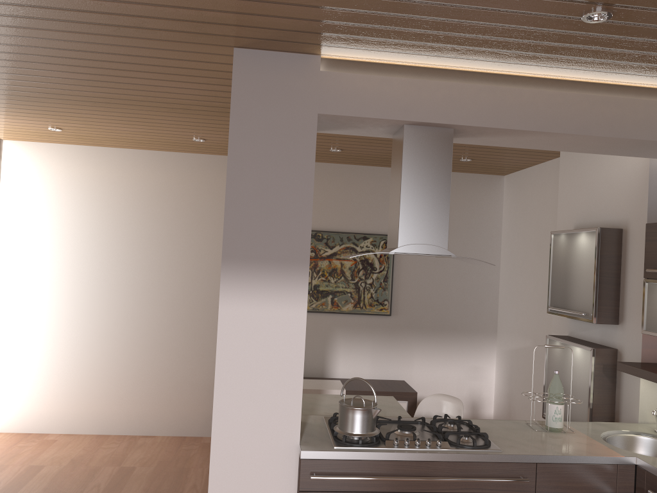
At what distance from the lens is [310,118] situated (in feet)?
8.63

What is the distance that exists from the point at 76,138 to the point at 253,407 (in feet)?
11.5

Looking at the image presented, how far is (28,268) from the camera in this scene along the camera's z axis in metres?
5.29

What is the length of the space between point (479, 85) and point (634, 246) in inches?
60.6

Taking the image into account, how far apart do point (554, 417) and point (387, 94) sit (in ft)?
6.21

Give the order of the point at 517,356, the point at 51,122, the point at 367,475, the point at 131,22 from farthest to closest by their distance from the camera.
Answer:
the point at 517,356
the point at 51,122
the point at 367,475
the point at 131,22

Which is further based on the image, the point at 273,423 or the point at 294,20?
the point at 273,423

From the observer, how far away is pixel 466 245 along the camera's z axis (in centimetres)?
573

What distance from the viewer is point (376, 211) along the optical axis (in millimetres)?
5641

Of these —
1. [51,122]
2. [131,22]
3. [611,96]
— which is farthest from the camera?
[51,122]

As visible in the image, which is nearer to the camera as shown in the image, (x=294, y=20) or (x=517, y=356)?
(x=294, y=20)

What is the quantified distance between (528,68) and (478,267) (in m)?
3.31

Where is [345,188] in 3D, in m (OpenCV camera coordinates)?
(0.17, -0.57, 5.61)

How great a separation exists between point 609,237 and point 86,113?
3615mm

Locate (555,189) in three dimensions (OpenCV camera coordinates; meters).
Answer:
(1.89, -0.48, 4.74)

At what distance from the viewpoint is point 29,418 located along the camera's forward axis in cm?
527

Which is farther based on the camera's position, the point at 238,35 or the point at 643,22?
the point at 238,35

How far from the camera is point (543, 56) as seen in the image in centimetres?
250

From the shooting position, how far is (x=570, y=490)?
8.70 ft

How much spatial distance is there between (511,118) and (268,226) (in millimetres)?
1274

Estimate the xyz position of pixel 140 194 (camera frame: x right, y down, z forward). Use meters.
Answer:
(-1.79, -0.50, 5.41)

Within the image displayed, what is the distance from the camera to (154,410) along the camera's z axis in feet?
17.7

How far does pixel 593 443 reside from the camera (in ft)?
9.42
